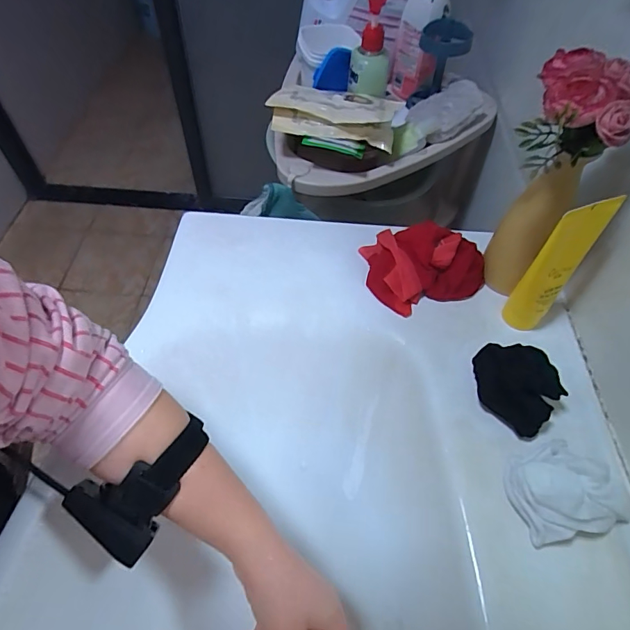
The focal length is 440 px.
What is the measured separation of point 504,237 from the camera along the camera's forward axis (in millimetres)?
462

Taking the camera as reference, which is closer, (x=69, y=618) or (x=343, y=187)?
(x=69, y=618)

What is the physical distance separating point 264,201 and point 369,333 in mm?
243

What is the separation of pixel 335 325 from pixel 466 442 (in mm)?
176

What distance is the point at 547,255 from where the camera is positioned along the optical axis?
1.242 feet

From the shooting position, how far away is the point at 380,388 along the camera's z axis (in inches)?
17.54

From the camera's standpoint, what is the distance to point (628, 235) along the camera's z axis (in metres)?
0.40

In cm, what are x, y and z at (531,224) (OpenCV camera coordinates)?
(21.1, -8.8, 42.8)

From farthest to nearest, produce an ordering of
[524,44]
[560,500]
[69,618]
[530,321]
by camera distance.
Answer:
[524,44] → [530,321] → [69,618] → [560,500]

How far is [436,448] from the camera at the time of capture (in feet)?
1.34

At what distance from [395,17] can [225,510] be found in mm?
767

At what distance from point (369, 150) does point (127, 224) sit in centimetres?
148.2

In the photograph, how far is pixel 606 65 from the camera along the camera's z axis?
318 mm

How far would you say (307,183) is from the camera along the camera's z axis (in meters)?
0.59

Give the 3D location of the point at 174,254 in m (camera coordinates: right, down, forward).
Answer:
(-0.161, -0.069, 0.504)

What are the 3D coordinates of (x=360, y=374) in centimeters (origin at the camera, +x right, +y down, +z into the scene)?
(4.7, 6.2, 45.5)

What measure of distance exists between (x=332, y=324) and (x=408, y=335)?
0.08 m

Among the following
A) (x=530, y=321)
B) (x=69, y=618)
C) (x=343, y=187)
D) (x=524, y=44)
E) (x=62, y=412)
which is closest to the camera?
(x=62, y=412)

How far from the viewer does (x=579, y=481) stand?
0.33 meters

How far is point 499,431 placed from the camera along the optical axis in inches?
15.68

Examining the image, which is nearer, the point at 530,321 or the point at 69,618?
the point at 69,618

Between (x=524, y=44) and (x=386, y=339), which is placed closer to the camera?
(x=386, y=339)

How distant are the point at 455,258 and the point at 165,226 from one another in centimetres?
155.9
